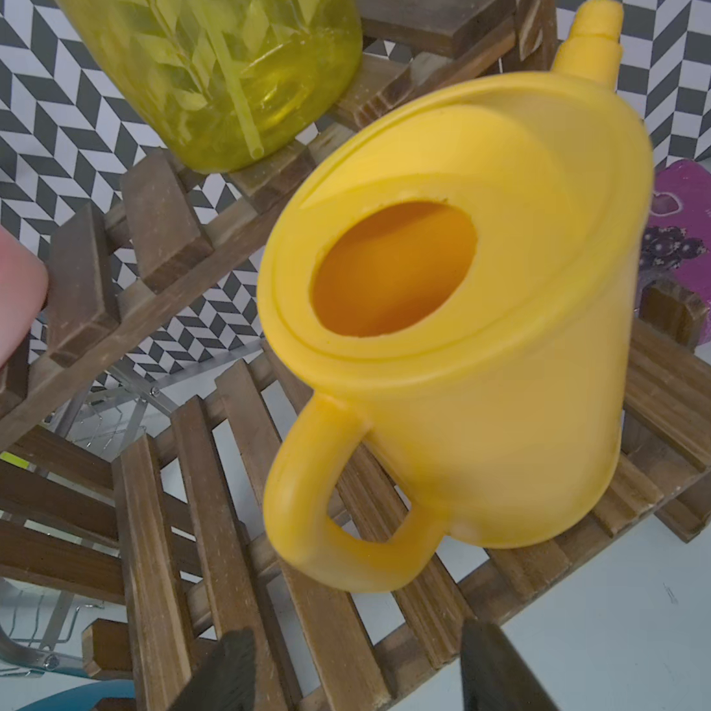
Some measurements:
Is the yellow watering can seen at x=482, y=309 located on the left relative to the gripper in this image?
No
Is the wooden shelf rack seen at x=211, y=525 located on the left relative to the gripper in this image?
Yes
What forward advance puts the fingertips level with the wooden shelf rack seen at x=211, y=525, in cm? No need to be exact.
Around 12 centimeters to go.
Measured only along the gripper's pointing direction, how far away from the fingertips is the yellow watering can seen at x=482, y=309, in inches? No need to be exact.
It's 1 inch.
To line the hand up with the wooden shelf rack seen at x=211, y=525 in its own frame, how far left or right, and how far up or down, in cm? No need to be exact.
Shift 7 centimeters left and 8 centimeters down.
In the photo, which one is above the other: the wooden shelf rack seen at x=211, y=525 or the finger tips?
In the photo, the wooden shelf rack seen at x=211, y=525 is above the finger tips.
